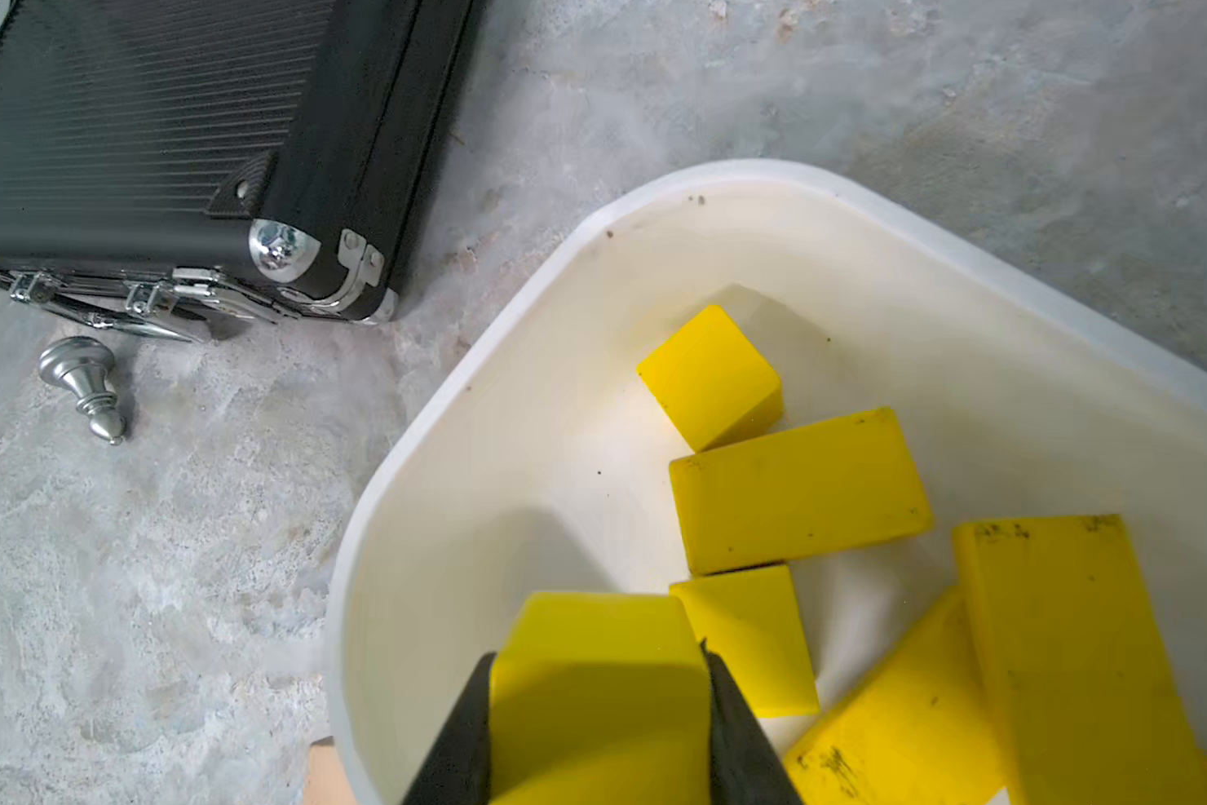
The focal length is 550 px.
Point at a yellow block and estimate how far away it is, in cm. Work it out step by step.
Pixel: (602, 697)
Edge pixels: (489, 729), (709, 729)
Size in the image = 709 - 489 = 220 px
Actual size: about 2.9 cm
Distance = focal length * actual size / size in the image = 550 * 2.9 / 220 = 7.2 cm
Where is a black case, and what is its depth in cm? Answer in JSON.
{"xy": [183, 157], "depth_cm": 21.6}
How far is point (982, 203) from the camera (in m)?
0.17
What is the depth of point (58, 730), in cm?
23.9
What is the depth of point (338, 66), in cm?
20.2
